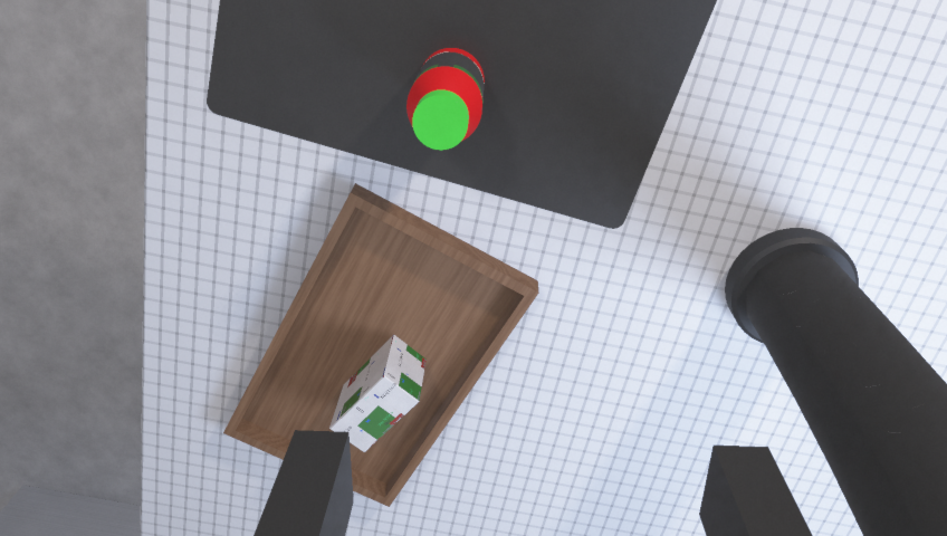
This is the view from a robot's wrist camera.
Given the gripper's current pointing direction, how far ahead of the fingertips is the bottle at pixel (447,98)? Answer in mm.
About 264 mm.

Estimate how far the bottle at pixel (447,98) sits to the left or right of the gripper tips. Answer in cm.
Left 3.4 cm.

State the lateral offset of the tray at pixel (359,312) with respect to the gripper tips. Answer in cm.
Left 11.2 cm.

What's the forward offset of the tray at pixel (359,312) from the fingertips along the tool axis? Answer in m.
About 0.368 m.

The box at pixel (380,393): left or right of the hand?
Left.

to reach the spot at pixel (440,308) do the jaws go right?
No.

